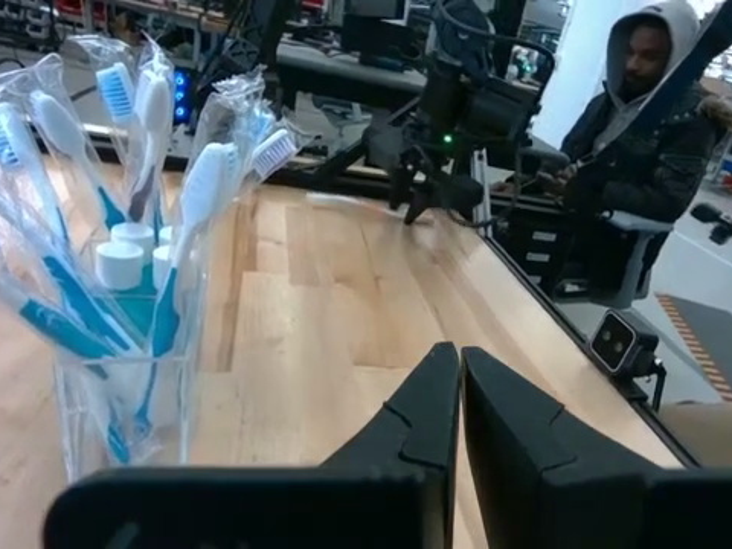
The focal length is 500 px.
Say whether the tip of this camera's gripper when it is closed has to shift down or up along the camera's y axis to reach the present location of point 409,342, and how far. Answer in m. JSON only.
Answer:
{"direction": "down", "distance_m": 0.028}

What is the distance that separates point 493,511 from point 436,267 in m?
0.37

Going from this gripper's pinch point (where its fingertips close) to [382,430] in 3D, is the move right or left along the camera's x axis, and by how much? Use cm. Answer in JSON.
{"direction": "left", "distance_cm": 1.9}

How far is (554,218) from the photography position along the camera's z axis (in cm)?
84.1

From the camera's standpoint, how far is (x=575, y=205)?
2.745 ft

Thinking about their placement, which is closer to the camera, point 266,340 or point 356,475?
point 356,475

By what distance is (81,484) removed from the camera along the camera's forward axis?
3.8 cm

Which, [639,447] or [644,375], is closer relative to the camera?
[639,447]

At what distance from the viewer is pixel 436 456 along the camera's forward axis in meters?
0.06

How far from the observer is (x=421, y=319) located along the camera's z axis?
1.227 feet

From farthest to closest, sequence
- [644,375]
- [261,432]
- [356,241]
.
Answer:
[356,241] → [644,375] → [261,432]

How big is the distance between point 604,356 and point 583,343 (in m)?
0.02

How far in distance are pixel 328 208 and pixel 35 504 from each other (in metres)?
0.35

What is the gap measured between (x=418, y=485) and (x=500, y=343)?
13.42 inches

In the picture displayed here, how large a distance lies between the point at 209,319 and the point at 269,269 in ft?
0.25

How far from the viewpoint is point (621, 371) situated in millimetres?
345

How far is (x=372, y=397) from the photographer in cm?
30.1

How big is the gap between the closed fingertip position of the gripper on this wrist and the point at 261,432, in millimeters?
191

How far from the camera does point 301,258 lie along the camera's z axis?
1.397ft

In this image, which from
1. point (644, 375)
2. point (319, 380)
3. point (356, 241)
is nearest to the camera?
point (319, 380)

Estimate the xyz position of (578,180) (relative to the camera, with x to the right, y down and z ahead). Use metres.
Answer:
(0.366, -0.161, 0.818)

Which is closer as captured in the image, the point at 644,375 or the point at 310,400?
the point at 310,400

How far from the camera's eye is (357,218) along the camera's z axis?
507 mm

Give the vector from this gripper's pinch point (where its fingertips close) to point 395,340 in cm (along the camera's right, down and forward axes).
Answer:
(0.1, 2.7, 24.1)

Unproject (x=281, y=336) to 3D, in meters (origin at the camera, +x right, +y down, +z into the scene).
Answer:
(-0.056, 0.042, 0.339)

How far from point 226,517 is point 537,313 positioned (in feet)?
1.29

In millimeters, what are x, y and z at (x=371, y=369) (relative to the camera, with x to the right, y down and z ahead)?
(4, 62, 321)
